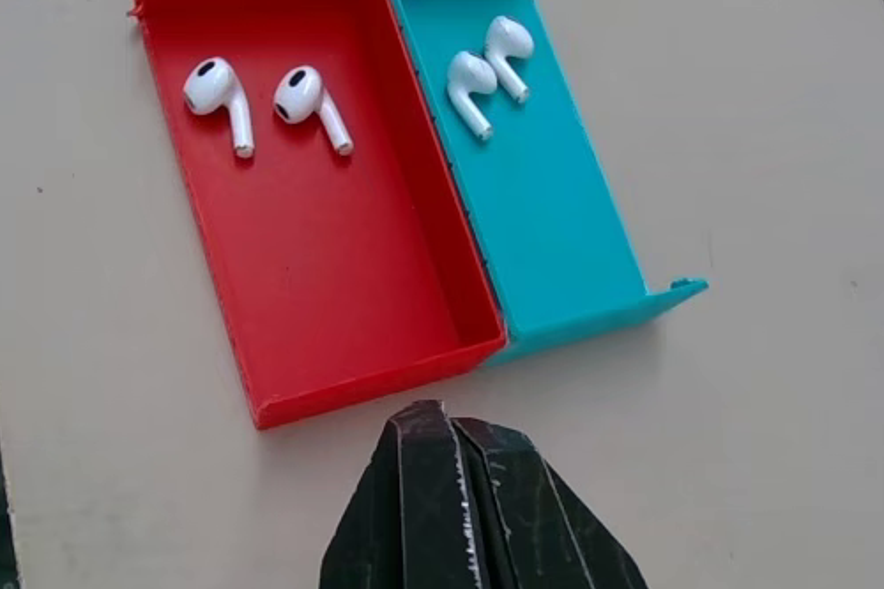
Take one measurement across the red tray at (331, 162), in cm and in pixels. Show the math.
Physical span ≈ 7.8 cm
Edges: (193, 203), (434, 132)
Span in pixels = √((434 - 193)² + (203 - 132)²) = 251 px
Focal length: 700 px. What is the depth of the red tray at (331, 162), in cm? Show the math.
Distance = focal length · physical span / span in pixels = 700 · 7.8 / 251 = 21.8 cm
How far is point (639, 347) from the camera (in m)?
0.243
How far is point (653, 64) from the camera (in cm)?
27.5
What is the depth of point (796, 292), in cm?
26.5
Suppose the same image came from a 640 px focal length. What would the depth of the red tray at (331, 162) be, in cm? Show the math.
Distance = focal length · physical span / span in pixels = 640 · 7.8 / 251 = 19.9 cm
